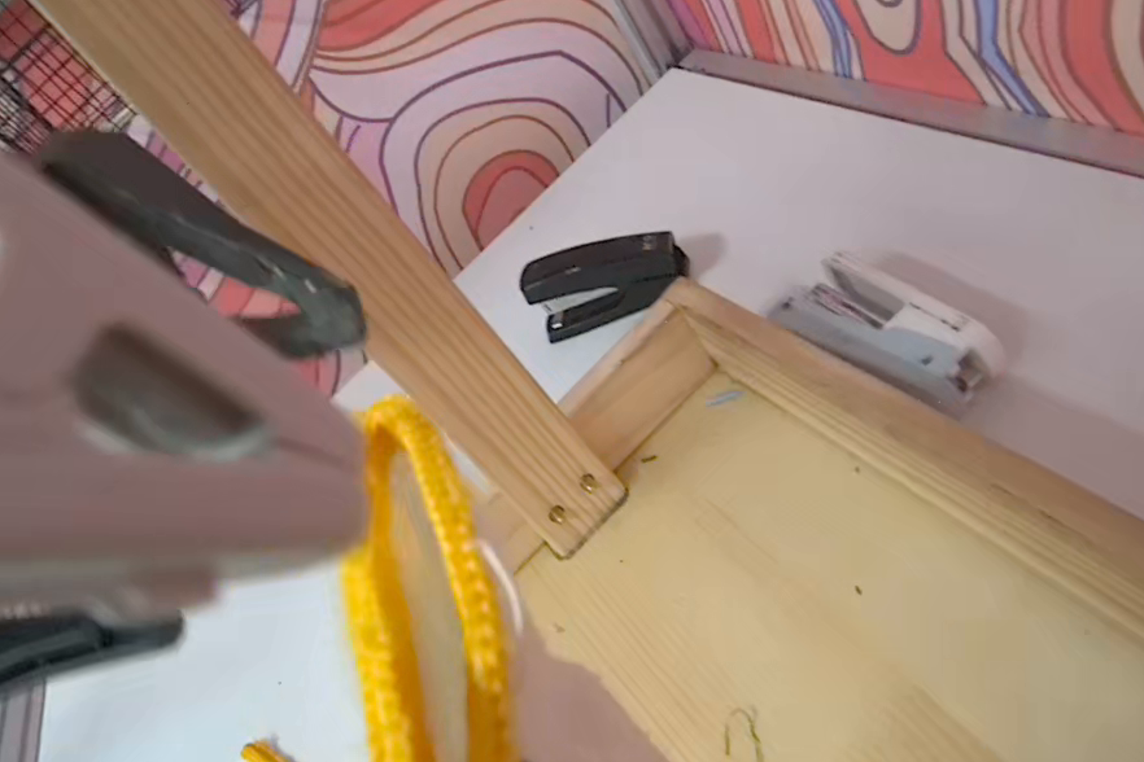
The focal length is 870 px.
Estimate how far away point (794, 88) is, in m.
0.639
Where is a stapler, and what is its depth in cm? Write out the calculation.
Pixel: (620, 267)
Opposite edges: (536, 304), (683, 252)
Apparent size = sqrt((683 - 536)^2 + (304 - 252)^2) = 156 px
Real size: about 9.7 cm
Depth = focal length * real size / apparent size = 870 * 9.7 / 156 = 54.1 cm
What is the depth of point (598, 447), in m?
0.458
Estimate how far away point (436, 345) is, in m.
0.390
